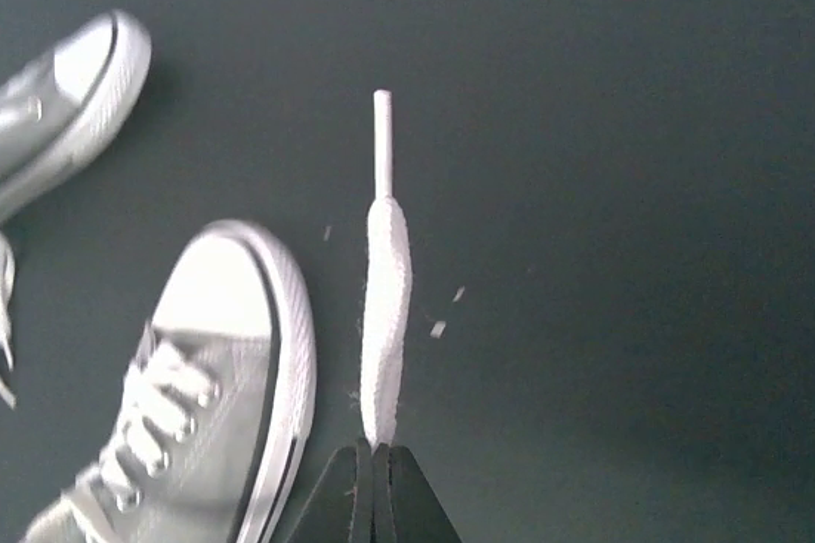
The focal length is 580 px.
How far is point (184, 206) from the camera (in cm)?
34.9
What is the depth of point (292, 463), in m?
0.246
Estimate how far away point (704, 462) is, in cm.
19.2
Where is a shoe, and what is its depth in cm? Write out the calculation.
Position in the image: (176, 509)
Endpoints: (114, 428), (276, 523)
Apparent span = √((276 − 114)² + (523 − 428)²) = 188 px
True span ≈ 7.8 cm
Distance = focal length × true span ÷ apparent span = 580 × 7.8 ÷ 188 = 24.1 cm
